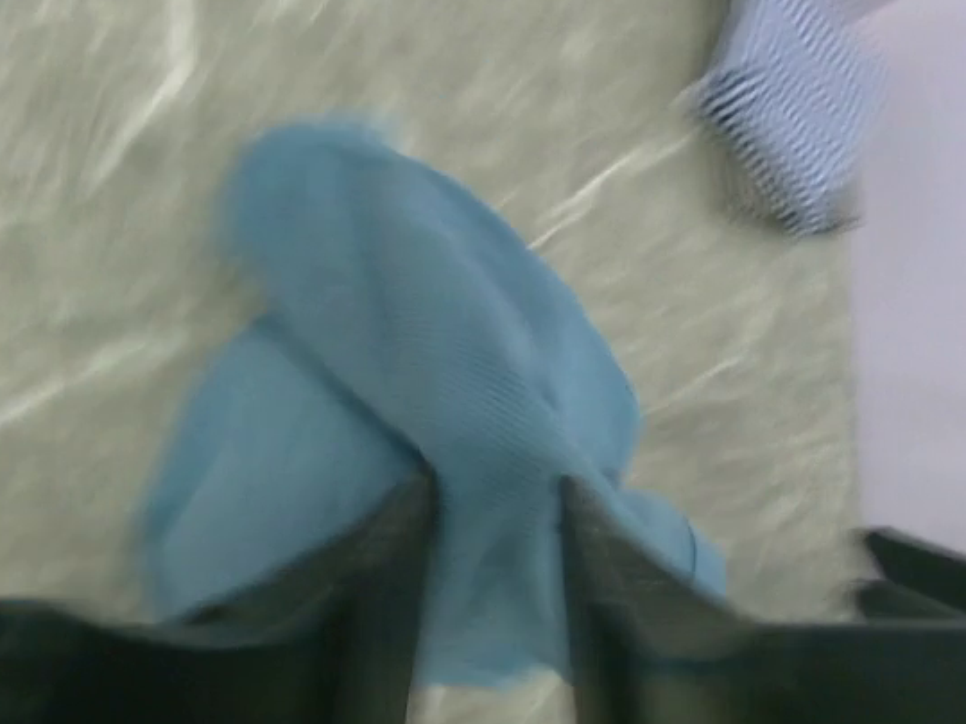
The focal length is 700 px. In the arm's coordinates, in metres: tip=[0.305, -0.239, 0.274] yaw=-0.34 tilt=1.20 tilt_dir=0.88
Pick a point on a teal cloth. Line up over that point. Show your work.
Teal cloth: pixel (414, 336)
Going straight down, the gripper lands at: (494, 487)
Gap right in the image: about -0.010 m
Gap up in the image: about 0.036 m
Image right, in the arm's axes = (cos(yaw), sin(yaw)) = (cos(-0.34), sin(-0.34)) = (0.943, -0.333)
Image up, in the arm's axes = (-sin(yaw), cos(yaw)) = (0.333, 0.943)
Move = gap right * image right + gap up * image up = -0.010 * (0.943, -0.333) + 0.036 * (0.333, 0.943) = (0.003, 0.037) m
New position = tip + move = (0.305, -0.239) + (0.003, 0.037) = (0.308, -0.202) m
Length of the move = sqrt(0.003^2 + 0.037^2) = 0.037 m
Already lined up (within 0.02 m)? 0.037 >= 0.02, so no
